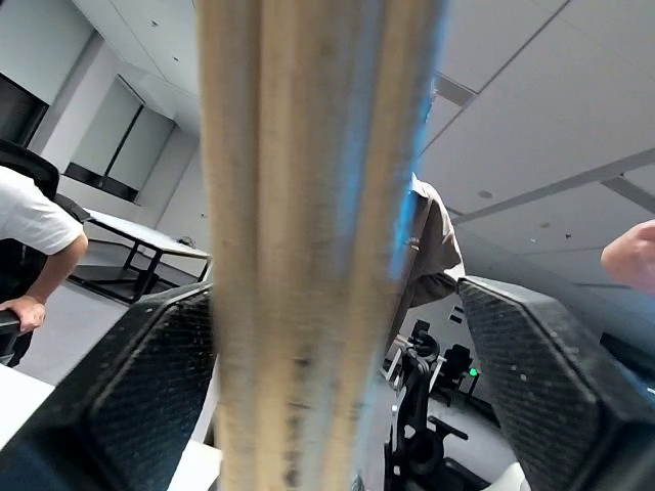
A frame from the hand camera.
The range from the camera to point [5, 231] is 91 centimeters.
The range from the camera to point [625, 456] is 4 centimeters.
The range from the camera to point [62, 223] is 100 centimeters.
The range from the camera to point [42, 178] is 106 centimeters.
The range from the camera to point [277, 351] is 7 centimeters.
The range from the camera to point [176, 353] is 7 centimeters.
